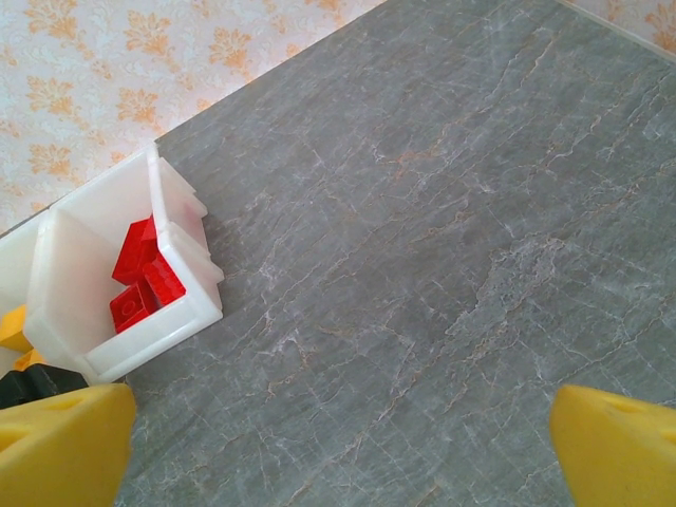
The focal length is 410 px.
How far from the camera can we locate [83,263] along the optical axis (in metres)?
0.364

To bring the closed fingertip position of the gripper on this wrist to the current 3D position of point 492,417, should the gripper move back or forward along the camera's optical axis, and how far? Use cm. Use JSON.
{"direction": "forward", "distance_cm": 13.6}

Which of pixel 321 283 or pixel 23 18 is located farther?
pixel 23 18

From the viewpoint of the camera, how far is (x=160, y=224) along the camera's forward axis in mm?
307

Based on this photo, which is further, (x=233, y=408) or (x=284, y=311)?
(x=284, y=311)

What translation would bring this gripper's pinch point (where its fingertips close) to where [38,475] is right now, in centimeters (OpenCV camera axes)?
(-4.9, 0.1, -2.8)

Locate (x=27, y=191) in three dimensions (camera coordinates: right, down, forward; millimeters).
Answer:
(-437, -81, 569)

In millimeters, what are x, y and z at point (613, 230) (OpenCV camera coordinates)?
(171, -12, 258)

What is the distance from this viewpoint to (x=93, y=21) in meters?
0.460

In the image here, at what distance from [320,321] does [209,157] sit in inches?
10.60

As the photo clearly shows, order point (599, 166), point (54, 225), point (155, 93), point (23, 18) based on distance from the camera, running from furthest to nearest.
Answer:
point (155, 93) > point (23, 18) > point (54, 225) > point (599, 166)

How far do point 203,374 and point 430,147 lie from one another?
263 mm

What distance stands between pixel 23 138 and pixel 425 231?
0.528 meters

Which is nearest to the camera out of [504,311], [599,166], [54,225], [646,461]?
[646,461]

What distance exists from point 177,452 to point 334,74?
402 millimetres

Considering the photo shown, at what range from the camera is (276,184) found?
15.93 inches

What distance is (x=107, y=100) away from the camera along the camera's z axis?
52.0 cm

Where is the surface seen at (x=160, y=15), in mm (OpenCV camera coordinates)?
(-212, -273, 474)

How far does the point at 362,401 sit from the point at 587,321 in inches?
5.61

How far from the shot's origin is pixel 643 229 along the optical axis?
0.252 meters

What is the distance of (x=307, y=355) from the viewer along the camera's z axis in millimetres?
293

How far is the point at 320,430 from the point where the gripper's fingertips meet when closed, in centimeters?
18.7

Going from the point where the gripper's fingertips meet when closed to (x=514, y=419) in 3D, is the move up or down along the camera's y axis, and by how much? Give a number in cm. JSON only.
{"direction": "down", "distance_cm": 5.8}

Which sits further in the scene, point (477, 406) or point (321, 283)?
point (321, 283)

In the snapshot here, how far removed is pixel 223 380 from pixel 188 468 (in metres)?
0.061

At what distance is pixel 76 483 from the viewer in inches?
2.93

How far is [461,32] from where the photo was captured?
0.423 metres
